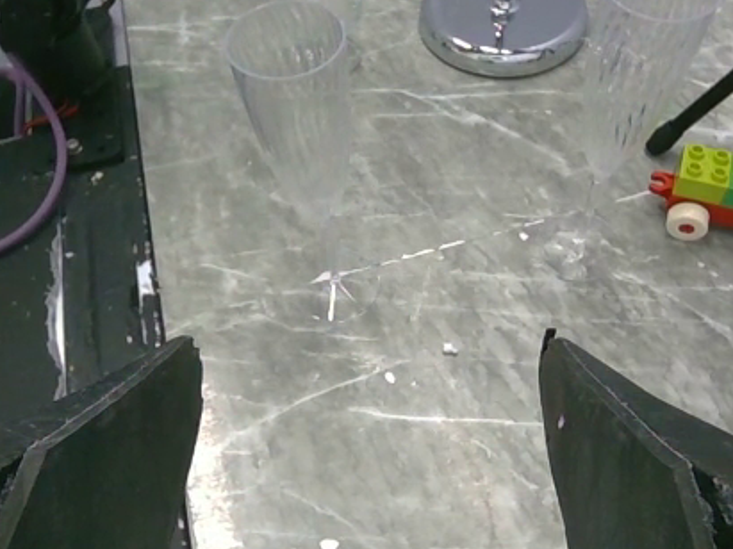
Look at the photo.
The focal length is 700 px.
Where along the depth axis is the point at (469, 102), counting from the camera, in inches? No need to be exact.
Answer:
22 in
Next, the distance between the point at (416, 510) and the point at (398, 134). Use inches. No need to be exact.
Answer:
12 in
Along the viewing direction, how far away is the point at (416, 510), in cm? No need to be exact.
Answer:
39 cm
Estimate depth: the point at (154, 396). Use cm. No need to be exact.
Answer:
12 cm
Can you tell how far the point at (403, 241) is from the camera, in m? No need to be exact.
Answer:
0.50 m
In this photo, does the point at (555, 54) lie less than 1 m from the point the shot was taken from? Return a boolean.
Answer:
True
